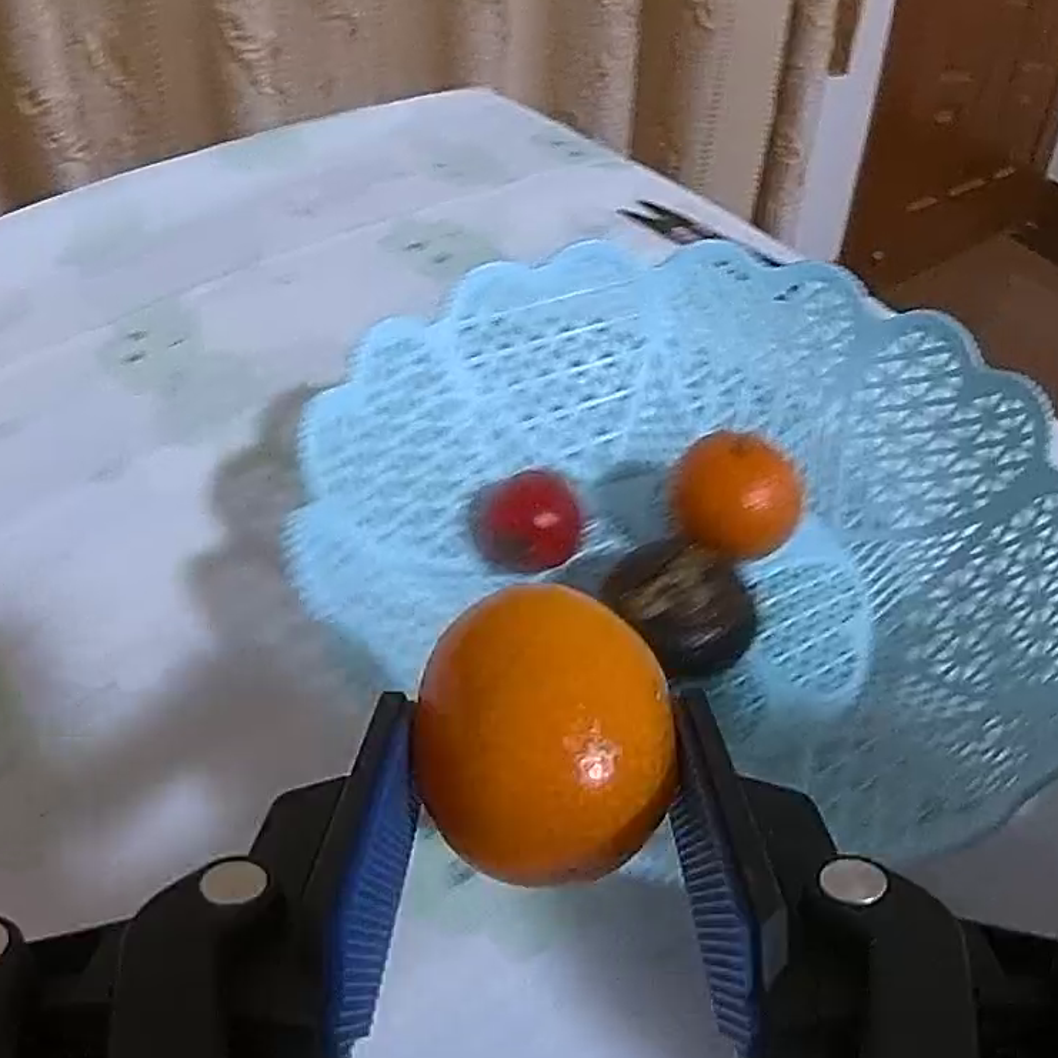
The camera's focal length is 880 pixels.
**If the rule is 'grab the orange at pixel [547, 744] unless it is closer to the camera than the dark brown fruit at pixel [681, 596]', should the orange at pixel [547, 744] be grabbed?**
no

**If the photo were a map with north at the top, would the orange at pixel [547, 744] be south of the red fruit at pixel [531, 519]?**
yes

